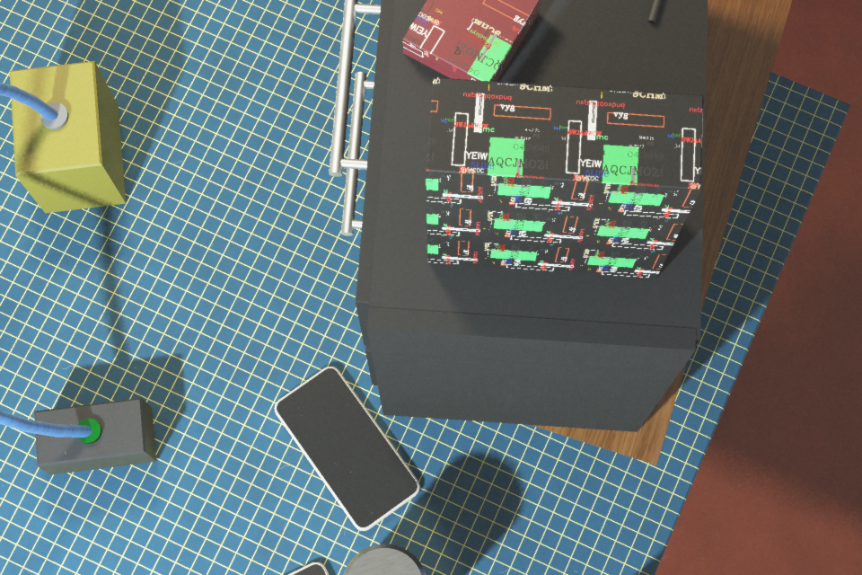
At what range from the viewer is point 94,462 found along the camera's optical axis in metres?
1.39

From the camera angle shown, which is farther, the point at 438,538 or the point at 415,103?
the point at 438,538

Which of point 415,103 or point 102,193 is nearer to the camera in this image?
point 415,103

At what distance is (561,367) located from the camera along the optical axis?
3.913 ft

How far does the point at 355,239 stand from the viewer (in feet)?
4.87

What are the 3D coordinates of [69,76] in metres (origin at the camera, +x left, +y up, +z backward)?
(0.334, 0.195, -1.411)

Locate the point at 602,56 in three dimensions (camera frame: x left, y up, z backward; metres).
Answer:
(-0.132, 0.177, -1.169)

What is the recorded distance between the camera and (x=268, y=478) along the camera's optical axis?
4.671 ft

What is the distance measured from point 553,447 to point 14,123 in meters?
0.58

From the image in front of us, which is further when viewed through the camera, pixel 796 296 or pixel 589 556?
pixel 796 296

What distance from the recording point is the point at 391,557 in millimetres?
1295

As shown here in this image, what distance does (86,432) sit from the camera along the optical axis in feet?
4.50

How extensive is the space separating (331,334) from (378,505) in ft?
0.56

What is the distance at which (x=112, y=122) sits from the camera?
147.5cm

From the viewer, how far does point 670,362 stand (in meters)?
1.15

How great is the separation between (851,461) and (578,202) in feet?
4.77

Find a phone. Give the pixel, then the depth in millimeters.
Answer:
(347,448), 1422 millimeters

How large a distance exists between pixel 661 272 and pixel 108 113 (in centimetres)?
60.3
